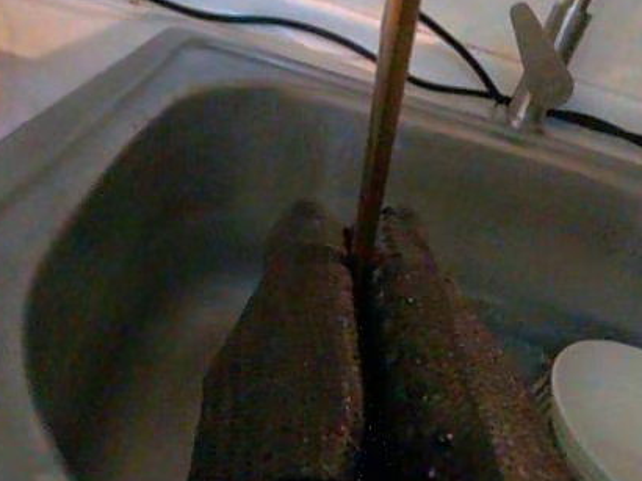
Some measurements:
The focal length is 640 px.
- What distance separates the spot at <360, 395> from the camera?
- Roughly 2.4 inches.
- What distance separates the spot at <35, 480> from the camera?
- Roughly 4.4 inches.
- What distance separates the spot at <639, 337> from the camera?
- Roughly 19.4 inches.
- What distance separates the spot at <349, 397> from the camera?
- Roughly 2.4 inches.
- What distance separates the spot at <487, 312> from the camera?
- Roughly 19.4 inches.
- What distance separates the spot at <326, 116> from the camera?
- Roughly 16.3 inches.
